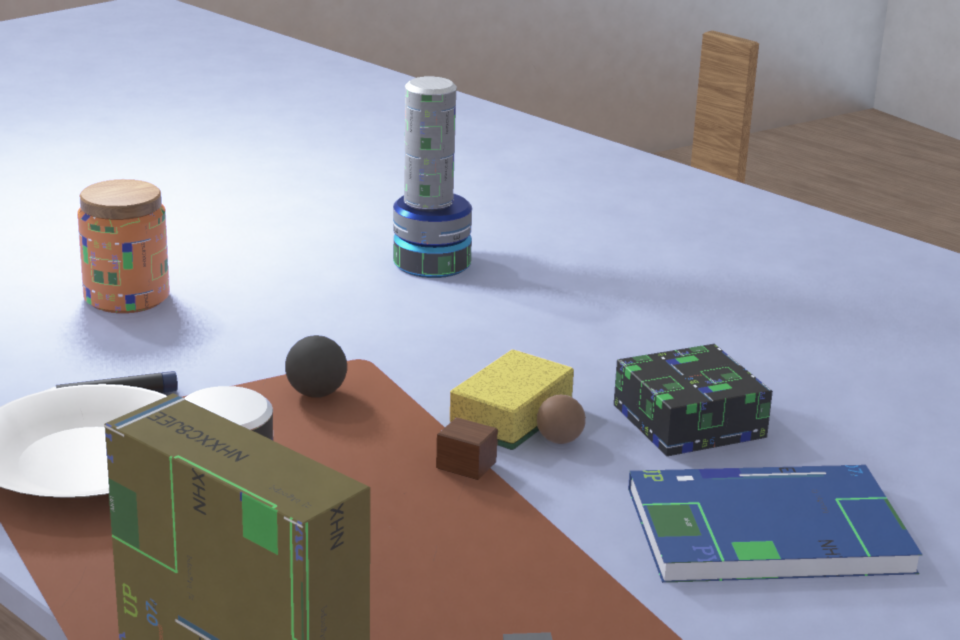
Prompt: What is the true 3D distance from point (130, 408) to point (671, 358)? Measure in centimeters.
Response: 48cm

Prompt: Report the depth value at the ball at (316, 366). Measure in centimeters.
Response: 148cm

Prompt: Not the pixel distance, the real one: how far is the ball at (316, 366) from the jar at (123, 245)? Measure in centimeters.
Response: 28cm

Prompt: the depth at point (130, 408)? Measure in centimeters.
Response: 146cm

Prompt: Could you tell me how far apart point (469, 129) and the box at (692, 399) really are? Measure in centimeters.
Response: 88cm

